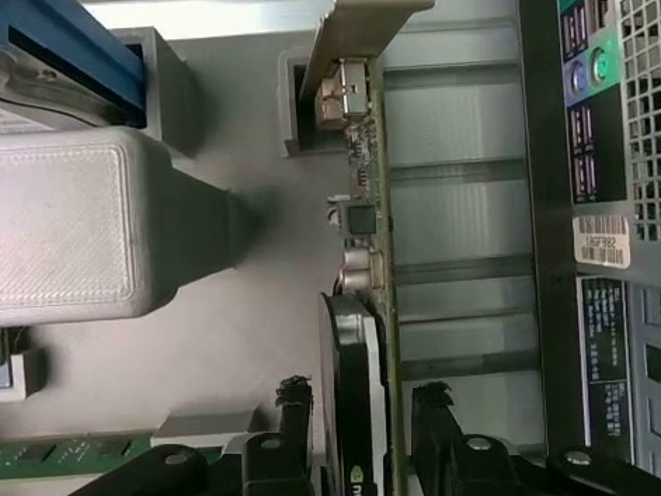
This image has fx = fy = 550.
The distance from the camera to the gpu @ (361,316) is 150 mm.
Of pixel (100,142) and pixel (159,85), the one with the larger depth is pixel (159,85).
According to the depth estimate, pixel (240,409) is 224 mm from the camera.
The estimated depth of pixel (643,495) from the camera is 89 mm.
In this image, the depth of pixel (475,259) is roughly 226 mm.
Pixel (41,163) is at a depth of 79 mm.
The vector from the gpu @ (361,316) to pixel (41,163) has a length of 92 mm.
